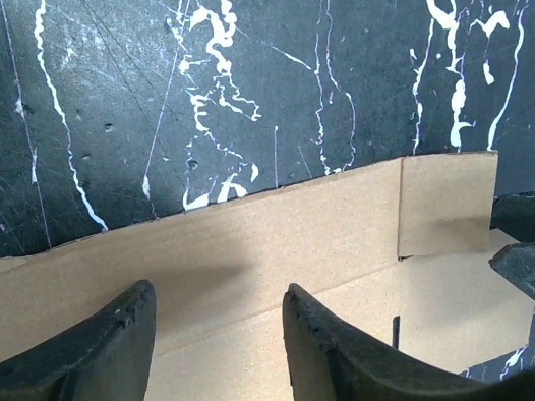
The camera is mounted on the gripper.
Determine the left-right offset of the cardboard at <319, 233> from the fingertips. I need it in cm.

right by 4.1 centimetres

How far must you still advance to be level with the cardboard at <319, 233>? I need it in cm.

3.2 centimetres

